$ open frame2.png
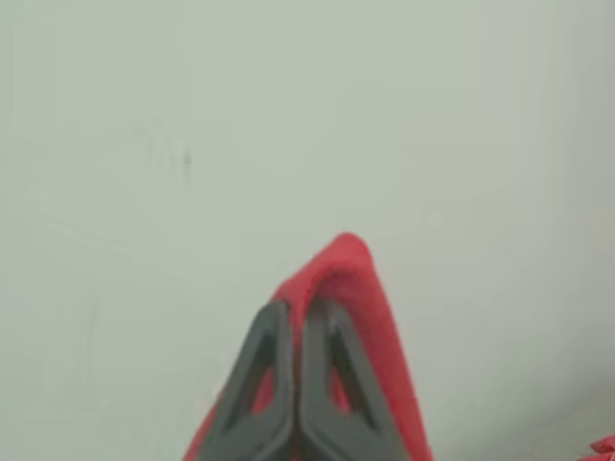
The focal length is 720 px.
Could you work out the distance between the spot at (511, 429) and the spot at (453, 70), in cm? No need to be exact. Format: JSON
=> {"result_cm": 43}
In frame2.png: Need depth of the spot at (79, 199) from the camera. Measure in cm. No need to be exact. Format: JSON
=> {"result_cm": 49}
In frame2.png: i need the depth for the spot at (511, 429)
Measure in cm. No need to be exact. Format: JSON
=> {"result_cm": 82}
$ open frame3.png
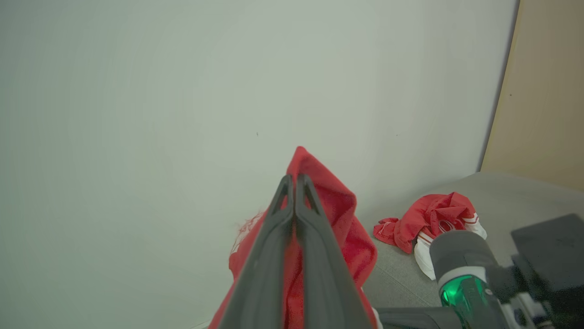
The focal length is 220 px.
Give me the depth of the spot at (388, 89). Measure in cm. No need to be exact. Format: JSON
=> {"result_cm": 74}
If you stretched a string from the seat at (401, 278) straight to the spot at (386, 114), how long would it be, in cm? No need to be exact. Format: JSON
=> {"result_cm": 54}
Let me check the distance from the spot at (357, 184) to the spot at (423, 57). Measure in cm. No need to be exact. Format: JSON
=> {"result_cm": 53}
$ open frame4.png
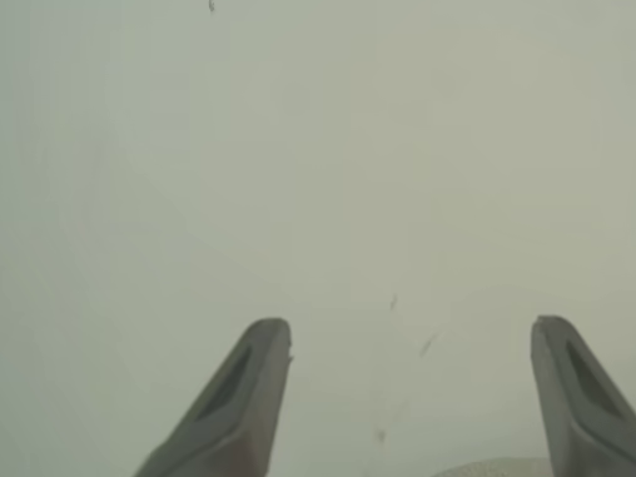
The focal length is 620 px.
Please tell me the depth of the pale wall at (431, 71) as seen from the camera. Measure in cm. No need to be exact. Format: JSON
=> {"result_cm": 45}
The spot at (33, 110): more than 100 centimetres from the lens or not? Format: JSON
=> {"result": false}
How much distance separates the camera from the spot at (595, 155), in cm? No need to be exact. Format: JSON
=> {"result_cm": 45}
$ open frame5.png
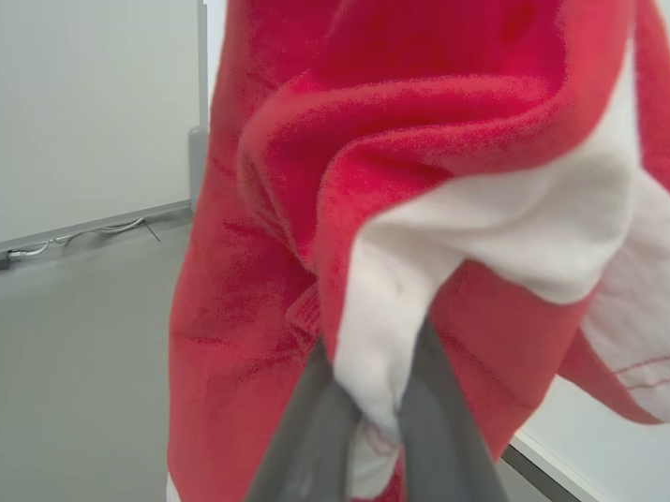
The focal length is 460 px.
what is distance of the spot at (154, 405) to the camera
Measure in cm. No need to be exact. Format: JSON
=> {"result_cm": 74}
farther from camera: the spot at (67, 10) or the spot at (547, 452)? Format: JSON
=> {"result": "spot at (67, 10)"}
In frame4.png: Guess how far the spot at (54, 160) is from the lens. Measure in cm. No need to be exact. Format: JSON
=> {"result_cm": 51}
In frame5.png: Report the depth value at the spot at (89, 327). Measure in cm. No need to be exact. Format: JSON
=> {"result_cm": 88}
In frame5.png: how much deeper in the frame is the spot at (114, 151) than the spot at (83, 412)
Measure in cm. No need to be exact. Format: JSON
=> {"result_cm": 17}
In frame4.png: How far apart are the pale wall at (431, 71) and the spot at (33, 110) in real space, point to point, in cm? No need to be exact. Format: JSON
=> {"result_cm": 30}
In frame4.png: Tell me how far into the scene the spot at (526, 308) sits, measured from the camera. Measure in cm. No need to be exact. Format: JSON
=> {"result_cm": 48}
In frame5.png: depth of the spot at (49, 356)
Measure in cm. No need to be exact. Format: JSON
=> {"result_cm": 81}
